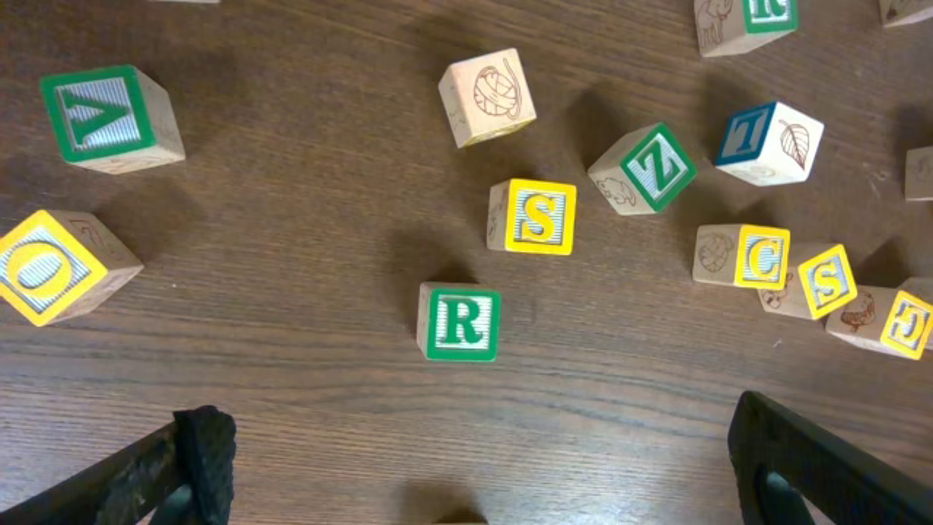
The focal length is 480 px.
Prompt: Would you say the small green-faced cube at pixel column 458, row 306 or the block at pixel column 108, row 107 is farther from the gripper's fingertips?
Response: block

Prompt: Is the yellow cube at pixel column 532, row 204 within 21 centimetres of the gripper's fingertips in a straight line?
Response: yes

